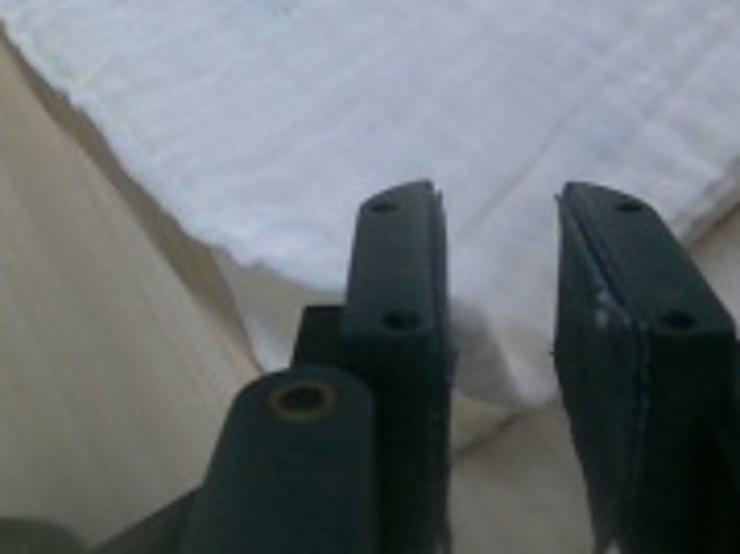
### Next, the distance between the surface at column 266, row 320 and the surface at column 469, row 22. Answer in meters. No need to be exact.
0.07 m

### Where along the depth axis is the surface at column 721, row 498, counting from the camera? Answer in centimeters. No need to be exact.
7 cm

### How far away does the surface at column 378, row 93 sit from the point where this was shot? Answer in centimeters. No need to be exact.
16 cm

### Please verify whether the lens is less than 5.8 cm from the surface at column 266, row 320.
no

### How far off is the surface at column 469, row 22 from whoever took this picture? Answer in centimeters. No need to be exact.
16 cm

